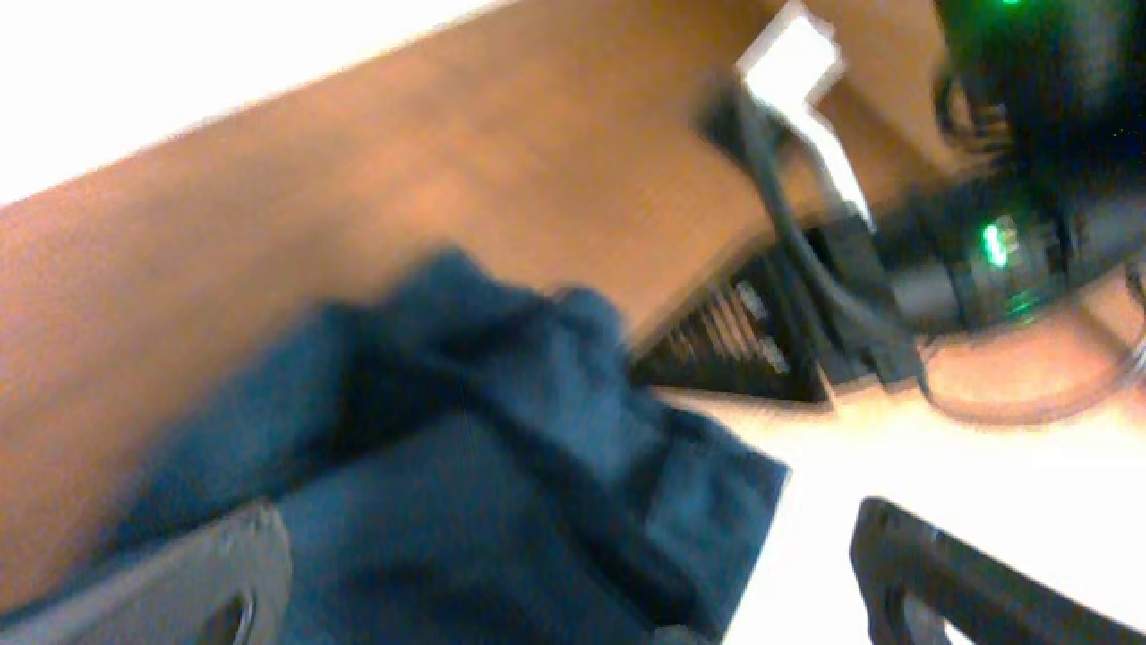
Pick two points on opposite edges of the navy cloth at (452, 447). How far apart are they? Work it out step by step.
True span ~ 34.3 cm
Edge pixels: (163, 447), (747, 447)
Apparent span = 747 - 163 = 584 px
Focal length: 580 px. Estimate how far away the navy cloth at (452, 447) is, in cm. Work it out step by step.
Distance = focal length * true span / apparent span = 580 * 34.3 / 584 = 34.1 cm
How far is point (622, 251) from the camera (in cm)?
44.1
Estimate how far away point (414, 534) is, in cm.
28.9
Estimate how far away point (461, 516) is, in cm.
30.0
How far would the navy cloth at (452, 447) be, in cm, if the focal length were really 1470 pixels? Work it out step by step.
Distance = focal length * true span / apparent span = 1470 * 34.3 / 584 = 86.3 cm
